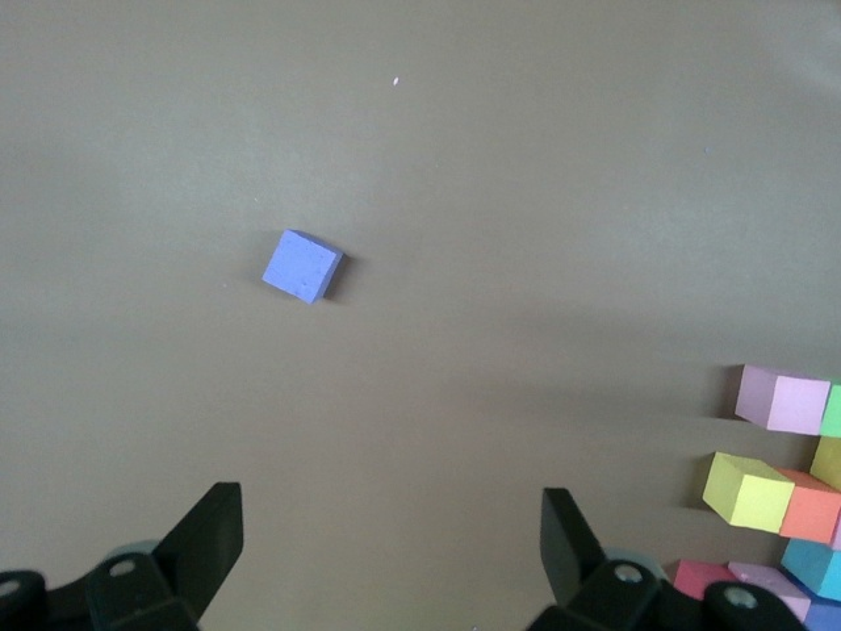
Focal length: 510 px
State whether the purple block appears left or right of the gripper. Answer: Left, I think.
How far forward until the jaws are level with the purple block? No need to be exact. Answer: 0.38m or so.
